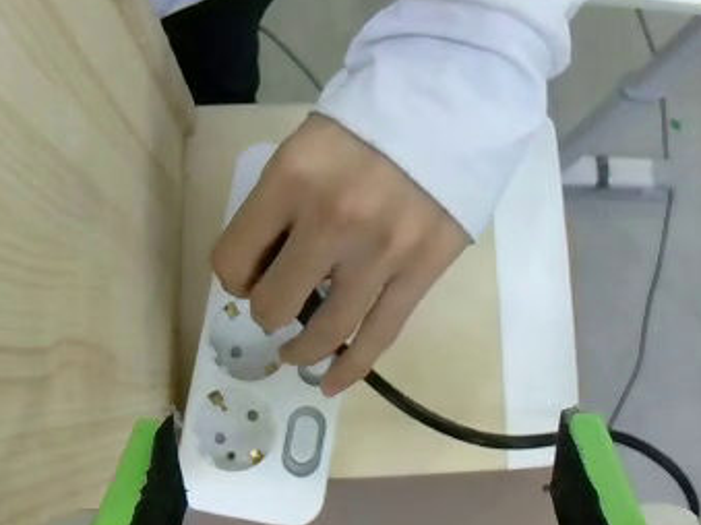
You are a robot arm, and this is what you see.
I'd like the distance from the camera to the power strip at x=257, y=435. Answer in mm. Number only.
330
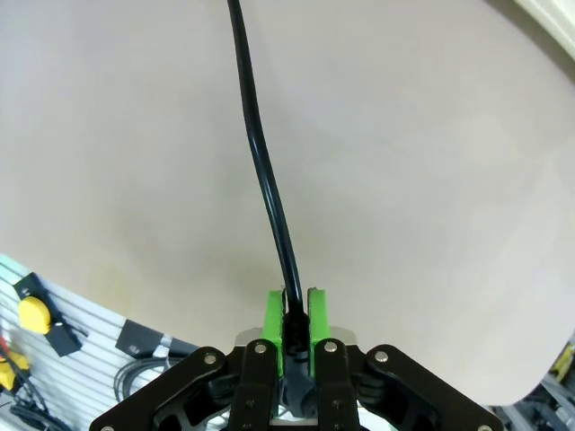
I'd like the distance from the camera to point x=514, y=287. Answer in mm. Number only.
296
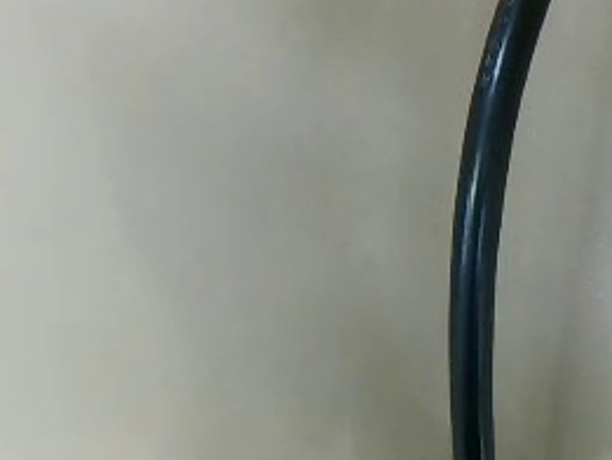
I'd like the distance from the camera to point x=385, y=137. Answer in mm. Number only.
136
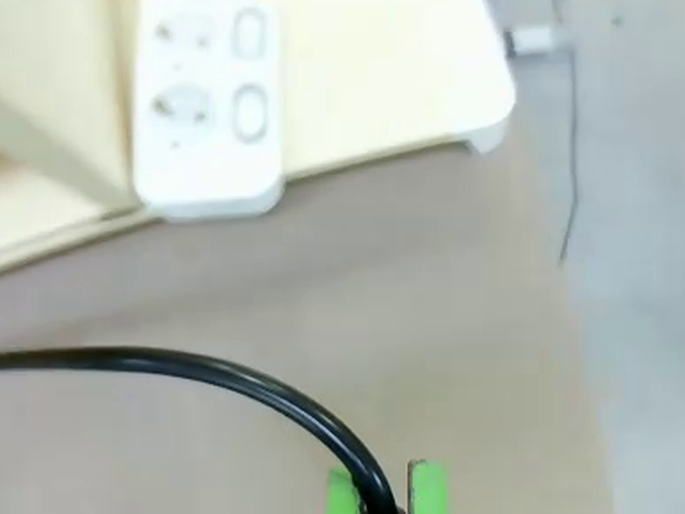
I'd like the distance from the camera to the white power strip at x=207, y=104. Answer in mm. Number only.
296
